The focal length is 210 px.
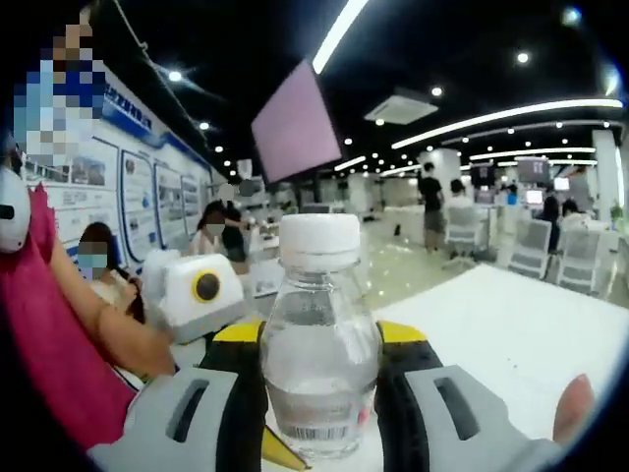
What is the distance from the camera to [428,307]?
64.2 centimetres

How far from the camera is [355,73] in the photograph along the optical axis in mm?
2252

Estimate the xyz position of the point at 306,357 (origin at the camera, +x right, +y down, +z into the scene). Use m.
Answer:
(-0.005, 0.049, 0.071)

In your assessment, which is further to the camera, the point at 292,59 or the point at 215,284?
the point at 292,59

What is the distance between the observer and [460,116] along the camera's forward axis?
318.3 centimetres

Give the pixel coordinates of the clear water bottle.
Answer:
(320, 364)

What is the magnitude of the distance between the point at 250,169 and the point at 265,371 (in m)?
5.06

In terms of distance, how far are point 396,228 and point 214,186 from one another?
489.5cm

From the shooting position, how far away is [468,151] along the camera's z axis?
4.95m

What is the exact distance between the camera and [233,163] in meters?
4.97

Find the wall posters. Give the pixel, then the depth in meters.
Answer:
(147, 202), 1.754 meters

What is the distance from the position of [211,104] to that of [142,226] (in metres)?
2.17

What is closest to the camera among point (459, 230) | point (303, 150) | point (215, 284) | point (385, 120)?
point (215, 284)

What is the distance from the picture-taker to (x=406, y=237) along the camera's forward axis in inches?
187.87

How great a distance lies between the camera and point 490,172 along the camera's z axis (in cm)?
228.1

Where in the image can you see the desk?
(521, 315)

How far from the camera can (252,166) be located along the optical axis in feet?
15.58

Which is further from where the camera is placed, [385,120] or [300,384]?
[385,120]

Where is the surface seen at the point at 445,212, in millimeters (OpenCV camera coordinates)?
(1694, -254, 2411)

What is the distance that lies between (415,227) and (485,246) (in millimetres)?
1756
